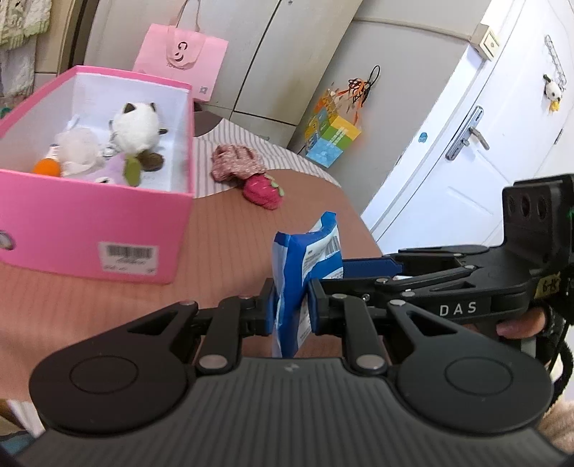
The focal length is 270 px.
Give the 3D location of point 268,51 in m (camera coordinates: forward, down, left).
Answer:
(0.960, -0.713, 0.087)

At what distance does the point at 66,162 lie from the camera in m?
0.212

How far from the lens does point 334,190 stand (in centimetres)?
55.6

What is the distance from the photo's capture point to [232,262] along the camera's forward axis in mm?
291

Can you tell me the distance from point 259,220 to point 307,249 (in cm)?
23.1

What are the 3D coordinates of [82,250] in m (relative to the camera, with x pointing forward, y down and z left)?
(0.165, 0.023, 0.165)

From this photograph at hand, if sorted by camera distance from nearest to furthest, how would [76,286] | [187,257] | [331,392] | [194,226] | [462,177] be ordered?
[331,392]
[76,286]
[187,257]
[194,226]
[462,177]

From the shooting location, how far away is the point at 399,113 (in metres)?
0.753

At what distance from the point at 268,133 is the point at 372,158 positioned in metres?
0.612

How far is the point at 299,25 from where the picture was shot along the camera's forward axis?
0.913 meters

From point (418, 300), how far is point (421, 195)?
85.3 cm

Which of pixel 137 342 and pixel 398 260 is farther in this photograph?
pixel 398 260

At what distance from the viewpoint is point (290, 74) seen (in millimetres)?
1075

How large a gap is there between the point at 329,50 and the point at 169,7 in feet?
2.369

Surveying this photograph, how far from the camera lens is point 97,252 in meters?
0.172

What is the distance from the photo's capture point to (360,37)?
96.2 centimetres

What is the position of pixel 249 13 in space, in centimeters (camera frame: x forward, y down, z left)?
(81.2, -81.4, 15.6)

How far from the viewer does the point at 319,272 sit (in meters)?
0.156

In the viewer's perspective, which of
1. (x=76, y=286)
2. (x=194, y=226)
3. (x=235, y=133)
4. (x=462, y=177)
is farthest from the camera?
(x=462, y=177)

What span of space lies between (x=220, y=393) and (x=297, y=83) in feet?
4.157

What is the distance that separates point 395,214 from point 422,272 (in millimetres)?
739

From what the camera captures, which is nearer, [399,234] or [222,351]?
[222,351]

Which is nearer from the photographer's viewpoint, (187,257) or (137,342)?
(137,342)
